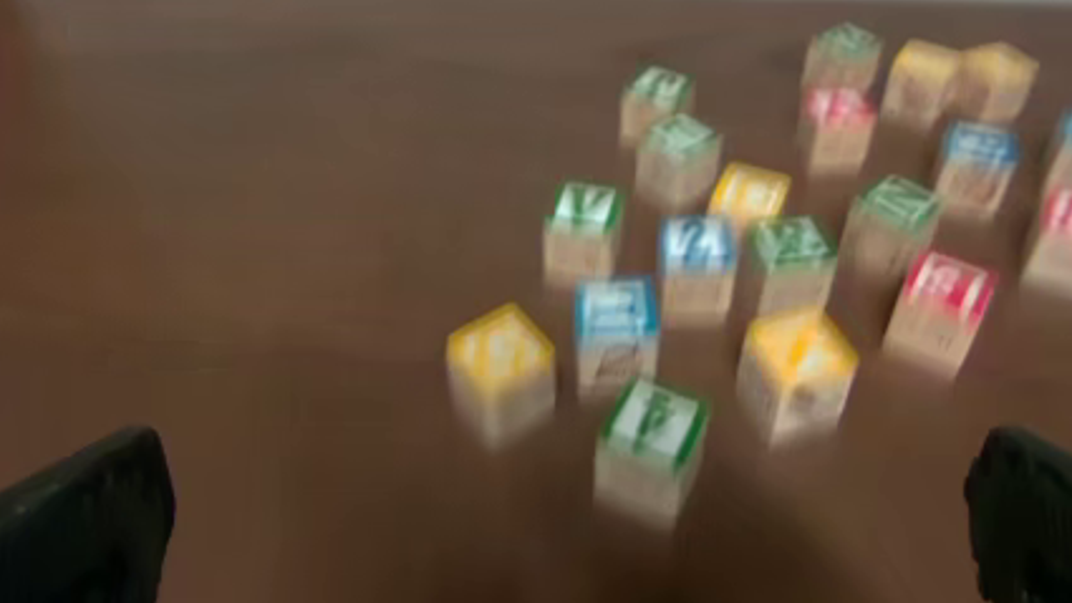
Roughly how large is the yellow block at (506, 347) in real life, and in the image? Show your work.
Real size: about 3.4 cm
Edge pixels: (458, 372), (542, 330)
Size in pixels = sqrt((542 - 458)^2 + (372 - 330)^2) = 94 px
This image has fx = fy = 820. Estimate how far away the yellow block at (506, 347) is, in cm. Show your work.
Depth = focal length * real size / size in pixels = 820 * 3.4 / 94 = 29.7 cm
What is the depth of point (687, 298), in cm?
34.1
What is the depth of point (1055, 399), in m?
0.310
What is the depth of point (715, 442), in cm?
30.0
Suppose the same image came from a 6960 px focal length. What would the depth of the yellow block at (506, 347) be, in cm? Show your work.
Depth = focal length * real size / size in pixels = 6960 * 3.4 / 94 = 251.7 cm
